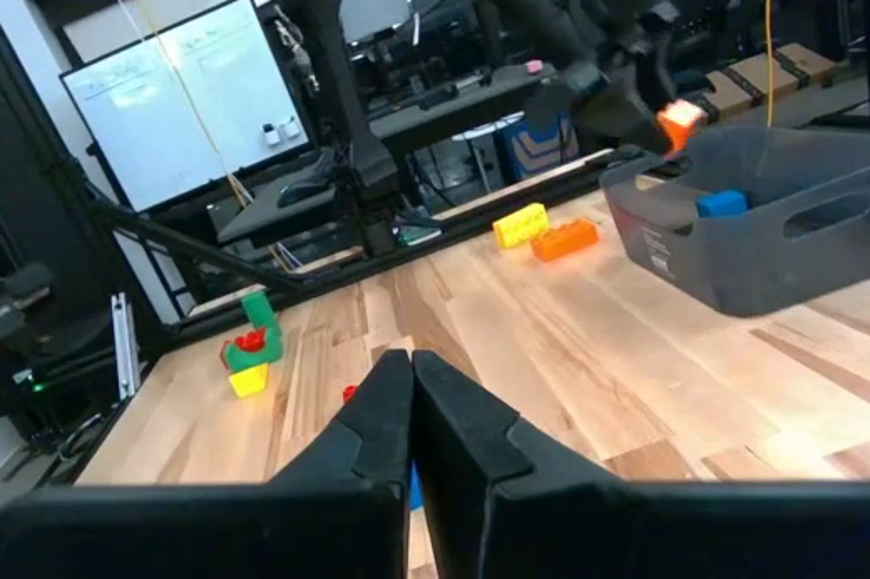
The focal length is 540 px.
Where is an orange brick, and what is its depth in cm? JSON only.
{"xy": [574, 236], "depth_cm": 60.3}
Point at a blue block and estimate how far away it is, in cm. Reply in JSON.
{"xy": [726, 203], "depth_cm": 51.5}
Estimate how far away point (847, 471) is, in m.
0.258
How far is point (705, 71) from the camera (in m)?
3.579
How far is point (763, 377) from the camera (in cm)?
33.0
